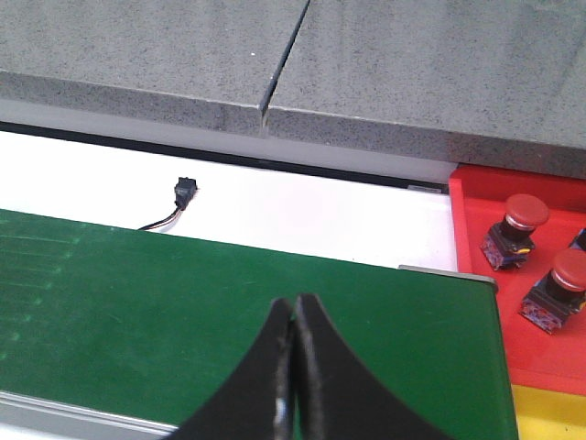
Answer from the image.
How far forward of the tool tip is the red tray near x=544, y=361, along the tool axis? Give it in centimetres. 22.3 centimetres.
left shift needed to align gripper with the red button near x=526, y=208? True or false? false
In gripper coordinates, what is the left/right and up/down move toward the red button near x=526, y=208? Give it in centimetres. Shift 20.7 centimetres to the right and 7.2 centimetres down.
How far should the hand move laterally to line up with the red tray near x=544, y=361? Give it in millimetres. 213 millimetres to the right, more or less.
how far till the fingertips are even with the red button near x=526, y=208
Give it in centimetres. Approximately 28.7 centimetres.
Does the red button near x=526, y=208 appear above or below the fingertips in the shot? In the shot, the red button near x=526, y=208 is above the fingertips.
